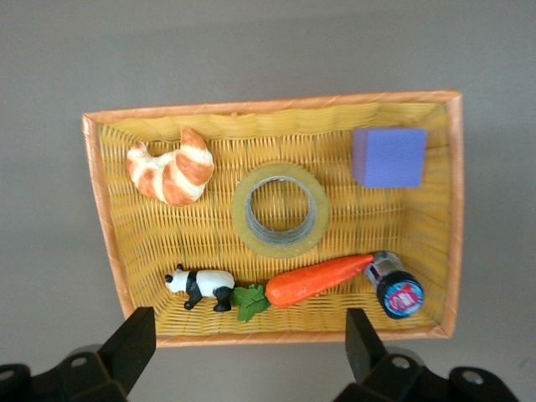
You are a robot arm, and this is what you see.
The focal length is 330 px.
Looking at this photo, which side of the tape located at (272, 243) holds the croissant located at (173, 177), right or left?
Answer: left
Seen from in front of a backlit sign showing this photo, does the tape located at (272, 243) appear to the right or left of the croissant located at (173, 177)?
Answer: right
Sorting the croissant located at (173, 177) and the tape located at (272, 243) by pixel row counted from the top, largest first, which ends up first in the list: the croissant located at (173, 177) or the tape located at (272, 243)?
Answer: the tape
